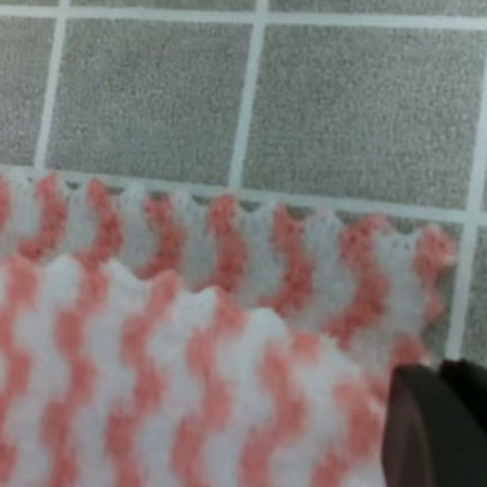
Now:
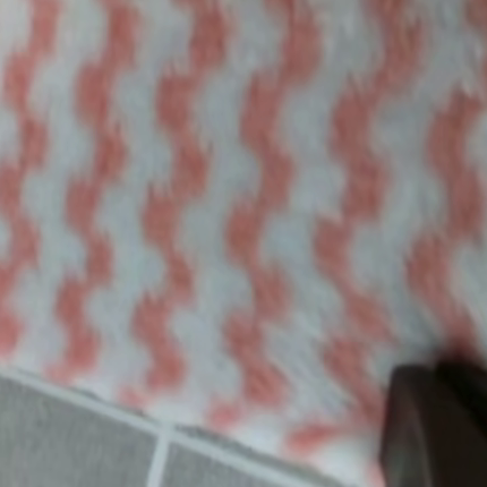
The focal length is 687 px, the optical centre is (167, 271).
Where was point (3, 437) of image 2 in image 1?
out of view
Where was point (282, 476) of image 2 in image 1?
out of view
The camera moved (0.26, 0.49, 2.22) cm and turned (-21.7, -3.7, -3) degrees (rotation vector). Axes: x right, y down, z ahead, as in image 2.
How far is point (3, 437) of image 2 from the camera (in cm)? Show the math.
In image 1: out of view, so can't triangulate
Depth ≈ 16.8 cm
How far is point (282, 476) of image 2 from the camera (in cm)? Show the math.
In image 1: out of view, so can't triangulate
Depth ≈ 14.4 cm
